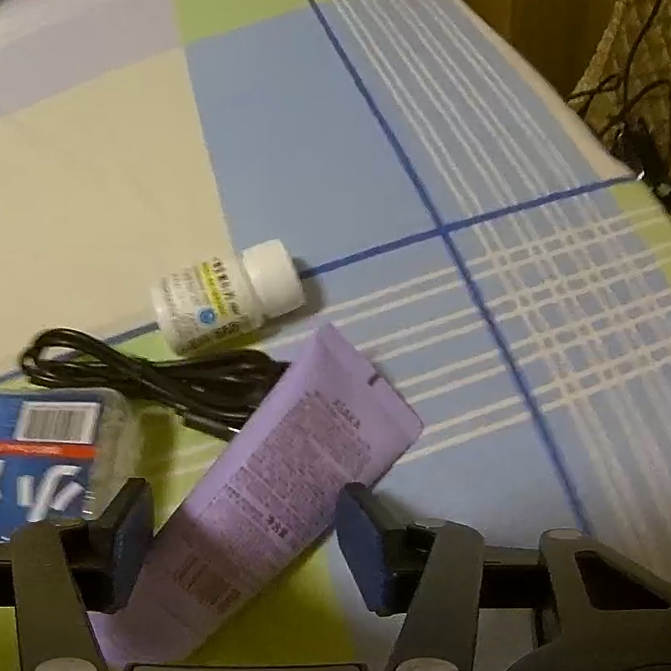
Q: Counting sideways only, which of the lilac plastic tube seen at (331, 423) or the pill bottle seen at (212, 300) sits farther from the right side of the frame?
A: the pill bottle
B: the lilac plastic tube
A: A
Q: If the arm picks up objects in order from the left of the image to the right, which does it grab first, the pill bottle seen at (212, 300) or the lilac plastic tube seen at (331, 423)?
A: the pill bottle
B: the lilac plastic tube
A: A
